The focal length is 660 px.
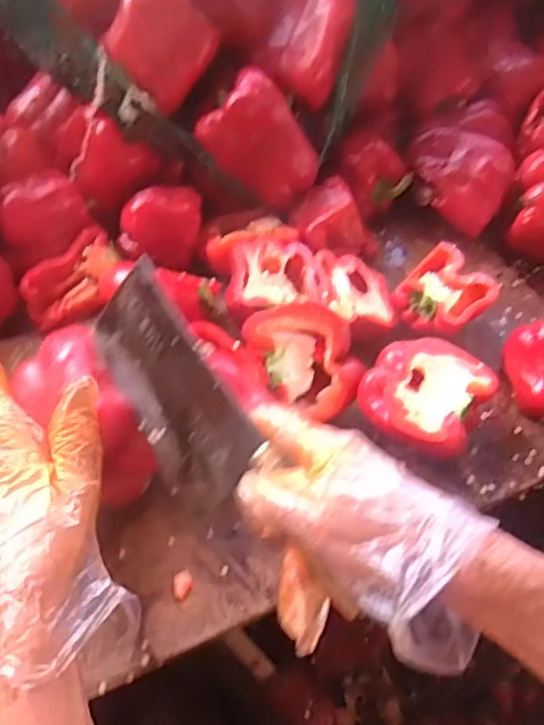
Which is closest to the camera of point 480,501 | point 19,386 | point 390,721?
point 19,386

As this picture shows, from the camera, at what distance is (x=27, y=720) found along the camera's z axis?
27.6cm

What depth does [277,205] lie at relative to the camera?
64.3 centimetres

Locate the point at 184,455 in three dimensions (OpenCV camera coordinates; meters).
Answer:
(-0.053, 0.057, 0.395)

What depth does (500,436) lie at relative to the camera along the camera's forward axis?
1.752ft

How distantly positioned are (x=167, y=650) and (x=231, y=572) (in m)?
0.066

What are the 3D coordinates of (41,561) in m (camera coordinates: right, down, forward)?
(-0.113, 0.098, 0.315)

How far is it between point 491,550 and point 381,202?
45.6 centimetres

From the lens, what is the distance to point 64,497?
0.341 m

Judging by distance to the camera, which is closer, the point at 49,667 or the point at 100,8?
the point at 49,667

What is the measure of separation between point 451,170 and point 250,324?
0.283 meters

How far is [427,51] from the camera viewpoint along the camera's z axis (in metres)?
0.678

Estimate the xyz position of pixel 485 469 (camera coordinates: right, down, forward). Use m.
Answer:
(0.167, 0.084, 0.507)

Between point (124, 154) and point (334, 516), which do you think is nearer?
point (334, 516)

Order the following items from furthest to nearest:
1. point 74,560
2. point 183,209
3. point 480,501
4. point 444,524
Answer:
point 183,209, point 480,501, point 74,560, point 444,524

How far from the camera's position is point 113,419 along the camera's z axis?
0.422 m

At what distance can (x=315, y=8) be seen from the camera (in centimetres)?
61.1

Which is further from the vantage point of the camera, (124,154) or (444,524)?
(124,154)

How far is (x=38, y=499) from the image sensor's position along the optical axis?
0.335 meters

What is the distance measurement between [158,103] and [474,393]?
0.360m

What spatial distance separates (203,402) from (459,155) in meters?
0.410

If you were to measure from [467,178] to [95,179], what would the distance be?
0.343 m

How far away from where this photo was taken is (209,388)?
1.241ft
